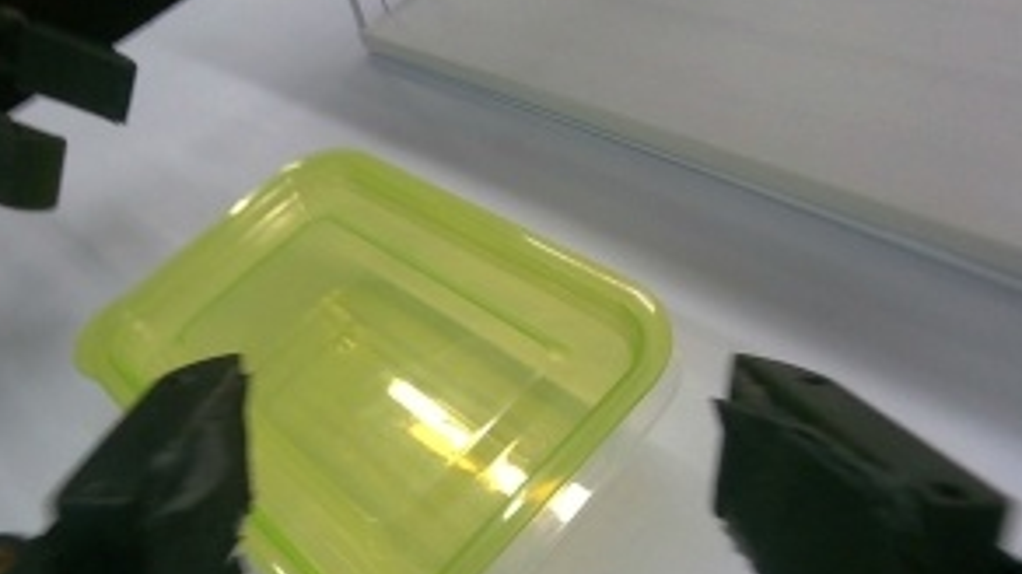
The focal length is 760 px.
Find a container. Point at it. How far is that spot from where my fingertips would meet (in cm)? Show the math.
Where the fingertips would meet: pixel (478, 422), depth ≈ 11.2 cm
Container: pixel (460, 355), depth ≈ 25.3 cm
Ahead = object depth − fingertip depth = 25.3 − 11.2 = 14.1 cm
Right of the fingertips ≈ 0.5 cm
Down from the fingertips ≈ -1.2 cm
Distance = √(ahead² + right² + down²) = √(14.1² + 0.5² + (-1.2)²) = 14.2 cm
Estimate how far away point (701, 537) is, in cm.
19.6
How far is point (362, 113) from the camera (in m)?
0.351
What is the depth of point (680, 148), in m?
0.272
